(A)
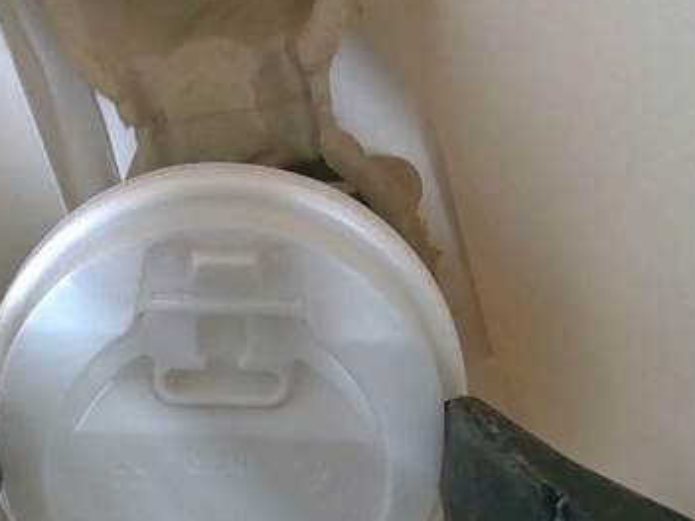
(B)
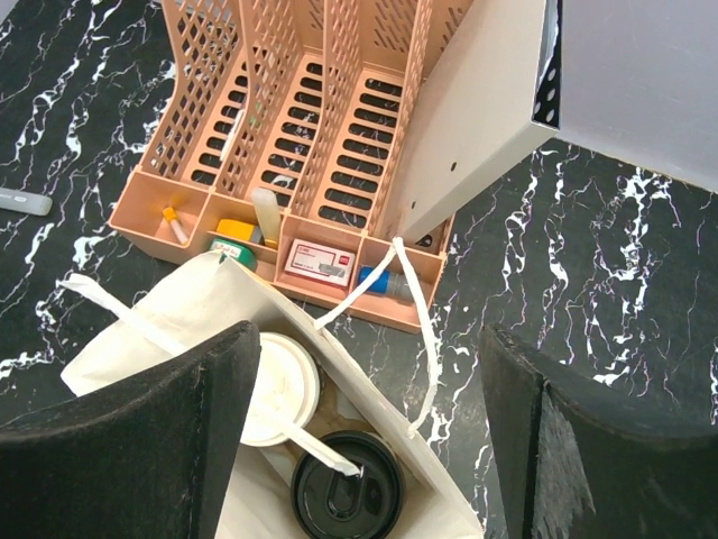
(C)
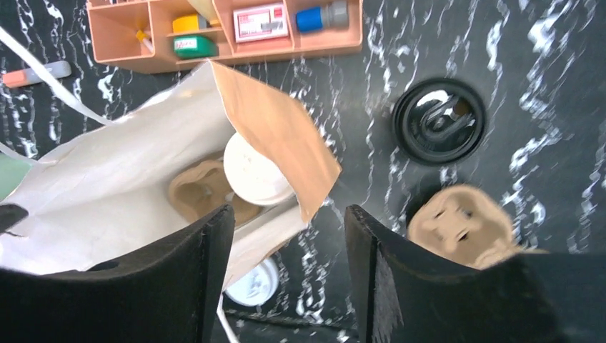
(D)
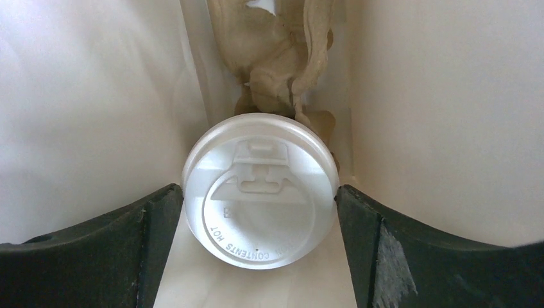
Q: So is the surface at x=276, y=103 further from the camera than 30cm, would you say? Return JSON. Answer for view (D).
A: {"estimate": false}
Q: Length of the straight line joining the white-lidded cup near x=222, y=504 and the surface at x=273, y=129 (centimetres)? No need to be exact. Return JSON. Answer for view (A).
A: {"estimate_cm": 7}
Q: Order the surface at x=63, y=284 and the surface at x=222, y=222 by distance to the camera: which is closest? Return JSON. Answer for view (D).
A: {"estimate": "surface at x=63, y=284"}
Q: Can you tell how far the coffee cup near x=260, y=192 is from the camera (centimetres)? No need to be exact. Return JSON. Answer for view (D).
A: {"estimate_cm": 15}
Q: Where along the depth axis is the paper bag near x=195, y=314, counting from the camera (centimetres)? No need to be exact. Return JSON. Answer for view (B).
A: {"estimate_cm": 31}
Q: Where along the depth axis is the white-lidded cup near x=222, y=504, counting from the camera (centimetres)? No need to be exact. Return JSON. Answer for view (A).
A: {"estimate_cm": 15}
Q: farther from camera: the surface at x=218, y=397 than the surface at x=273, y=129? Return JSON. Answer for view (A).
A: {"estimate": false}
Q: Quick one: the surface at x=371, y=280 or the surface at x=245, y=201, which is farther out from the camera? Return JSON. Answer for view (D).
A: {"estimate": "surface at x=245, y=201"}
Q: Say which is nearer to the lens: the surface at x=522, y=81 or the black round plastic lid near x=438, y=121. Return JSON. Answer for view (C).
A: {"estimate": "black round plastic lid near x=438, y=121"}
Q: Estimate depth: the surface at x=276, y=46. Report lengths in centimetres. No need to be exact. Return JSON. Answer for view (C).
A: {"estimate_cm": 40}
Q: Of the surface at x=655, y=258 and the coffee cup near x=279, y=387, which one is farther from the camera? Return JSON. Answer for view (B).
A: {"estimate": "surface at x=655, y=258"}
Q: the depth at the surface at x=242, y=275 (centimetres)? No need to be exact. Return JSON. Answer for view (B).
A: {"estimate_cm": 30}
